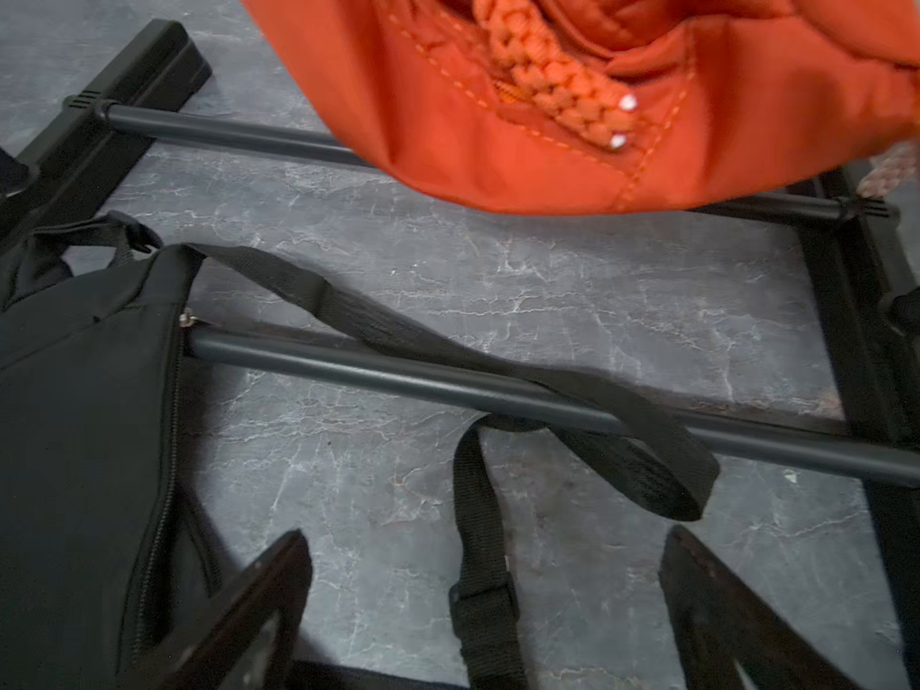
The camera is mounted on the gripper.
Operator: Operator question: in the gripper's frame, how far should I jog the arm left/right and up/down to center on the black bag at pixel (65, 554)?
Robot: left 18.0 centimetres, down 6.7 centimetres
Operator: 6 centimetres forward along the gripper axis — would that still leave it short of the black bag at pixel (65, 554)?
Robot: no
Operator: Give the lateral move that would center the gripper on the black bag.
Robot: left 18.0 centimetres
